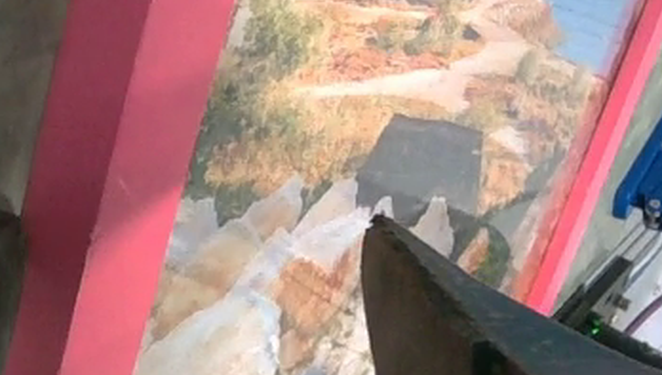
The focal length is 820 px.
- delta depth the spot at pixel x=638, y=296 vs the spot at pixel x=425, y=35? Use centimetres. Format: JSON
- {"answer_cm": 52.2}
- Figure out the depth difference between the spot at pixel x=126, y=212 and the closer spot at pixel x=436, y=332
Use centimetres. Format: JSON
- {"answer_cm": 4.2}
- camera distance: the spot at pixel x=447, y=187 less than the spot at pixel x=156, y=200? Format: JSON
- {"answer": false}
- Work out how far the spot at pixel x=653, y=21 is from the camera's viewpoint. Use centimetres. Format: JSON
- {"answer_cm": 39.8}
